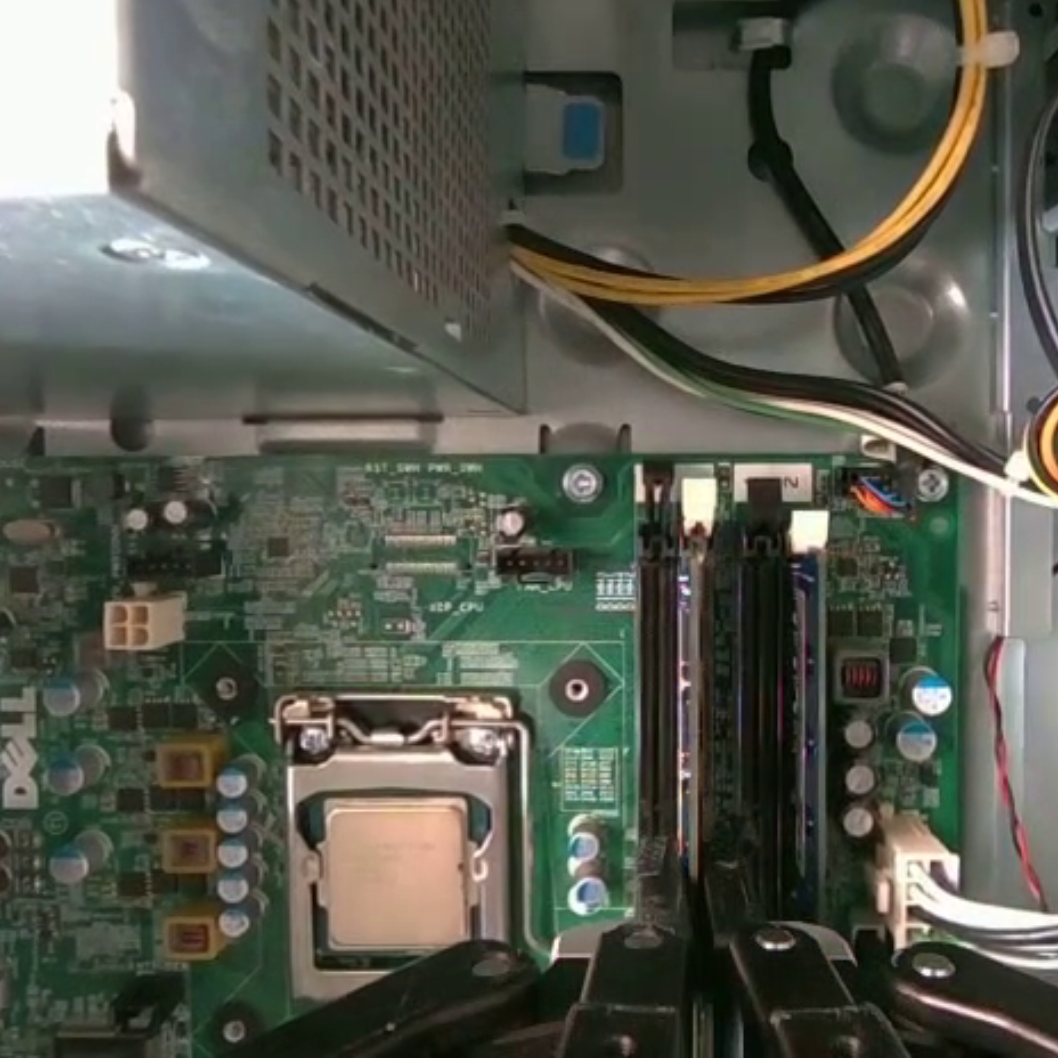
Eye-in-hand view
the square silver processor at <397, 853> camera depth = 7 inches
